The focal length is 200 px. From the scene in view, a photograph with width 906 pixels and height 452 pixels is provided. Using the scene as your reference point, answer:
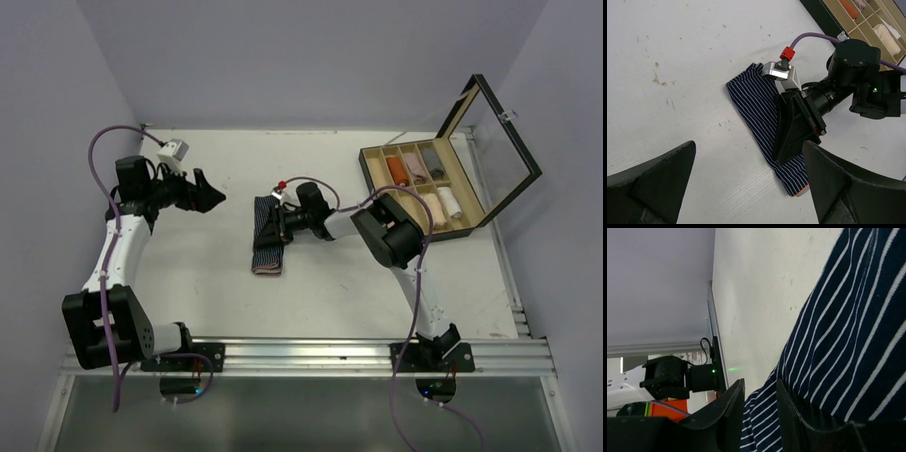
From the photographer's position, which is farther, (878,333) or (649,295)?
(649,295)

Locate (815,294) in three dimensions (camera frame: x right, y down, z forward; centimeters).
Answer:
(2.9, -2.2, 9.4)

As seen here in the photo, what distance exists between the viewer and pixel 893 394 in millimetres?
60

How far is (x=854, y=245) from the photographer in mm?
74

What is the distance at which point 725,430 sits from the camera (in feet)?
0.211

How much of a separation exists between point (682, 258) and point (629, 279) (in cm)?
15.5

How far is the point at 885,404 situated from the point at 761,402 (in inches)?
4.32

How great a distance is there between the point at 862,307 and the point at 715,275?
0.458 meters

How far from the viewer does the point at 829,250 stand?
3.79 inches

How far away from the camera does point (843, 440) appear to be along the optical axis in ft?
0.109

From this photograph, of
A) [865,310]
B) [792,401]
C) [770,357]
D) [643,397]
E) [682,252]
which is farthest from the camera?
[682,252]

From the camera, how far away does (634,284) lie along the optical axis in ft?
1.810

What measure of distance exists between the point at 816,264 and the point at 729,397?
3.36 inches

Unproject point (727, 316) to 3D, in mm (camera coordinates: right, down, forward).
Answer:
(-52, -44, 361)

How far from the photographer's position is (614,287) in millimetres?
540

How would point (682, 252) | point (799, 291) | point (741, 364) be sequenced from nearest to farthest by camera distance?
point (799, 291), point (741, 364), point (682, 252)

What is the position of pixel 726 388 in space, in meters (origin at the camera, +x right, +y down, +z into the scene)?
(-0.063, 0.103, 0.414)

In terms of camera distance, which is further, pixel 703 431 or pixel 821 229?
pixel 821 229

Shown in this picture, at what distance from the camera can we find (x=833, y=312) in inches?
3.41

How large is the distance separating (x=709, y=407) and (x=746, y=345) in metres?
0.170

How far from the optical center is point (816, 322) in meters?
0.095

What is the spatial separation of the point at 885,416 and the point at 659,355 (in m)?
0.791

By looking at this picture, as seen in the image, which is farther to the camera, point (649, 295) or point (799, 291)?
point (649, 295)
